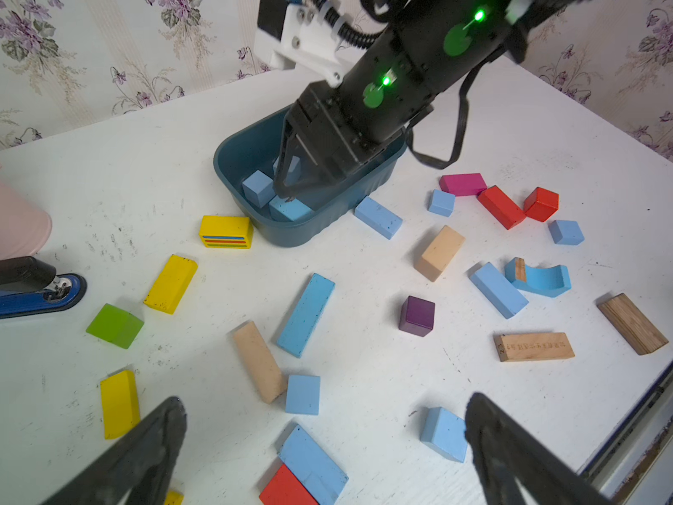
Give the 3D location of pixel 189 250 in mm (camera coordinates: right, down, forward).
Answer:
(-187, -3, 352)

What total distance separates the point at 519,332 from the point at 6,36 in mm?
749

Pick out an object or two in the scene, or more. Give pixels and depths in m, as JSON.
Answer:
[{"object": "white bench", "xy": [147, 175], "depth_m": 0.405}]

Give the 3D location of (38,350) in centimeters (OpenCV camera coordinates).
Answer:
(-31.0, 9.5, 28.4)

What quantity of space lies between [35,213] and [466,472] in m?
0.543

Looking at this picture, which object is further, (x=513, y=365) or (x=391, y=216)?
(x=391, y=216)

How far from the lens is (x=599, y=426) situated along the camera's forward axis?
11.58 inches

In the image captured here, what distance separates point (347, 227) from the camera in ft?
1.267

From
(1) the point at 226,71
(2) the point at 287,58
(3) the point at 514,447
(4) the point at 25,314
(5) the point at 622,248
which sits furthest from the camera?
(1) the point at 226,71

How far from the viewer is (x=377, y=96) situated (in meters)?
0.192

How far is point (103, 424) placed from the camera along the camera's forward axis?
0.260m

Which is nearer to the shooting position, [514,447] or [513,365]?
[514,447]

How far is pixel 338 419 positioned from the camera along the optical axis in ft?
0.912

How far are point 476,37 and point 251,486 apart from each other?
0.349 meters

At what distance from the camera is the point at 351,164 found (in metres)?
0.209

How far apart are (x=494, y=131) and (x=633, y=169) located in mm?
225

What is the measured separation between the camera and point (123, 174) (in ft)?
1.322

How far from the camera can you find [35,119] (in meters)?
0.428
